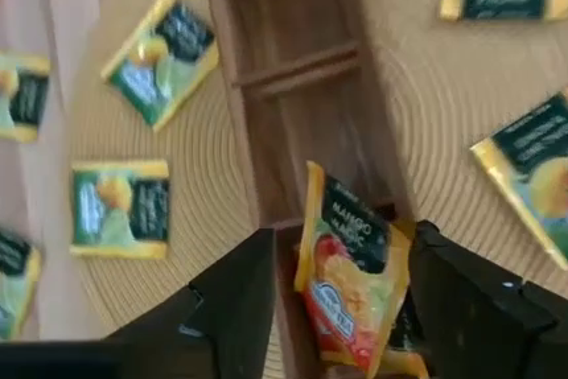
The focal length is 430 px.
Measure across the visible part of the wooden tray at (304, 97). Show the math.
Real size ≈ 7.6 cm
Edge pixels: (246, 183), (395, 154)
Apparent size = √((395 − 246)² + (183 − 154)²) = 152 px
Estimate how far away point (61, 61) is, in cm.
32.5
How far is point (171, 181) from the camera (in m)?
0.29
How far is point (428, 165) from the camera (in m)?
0.24
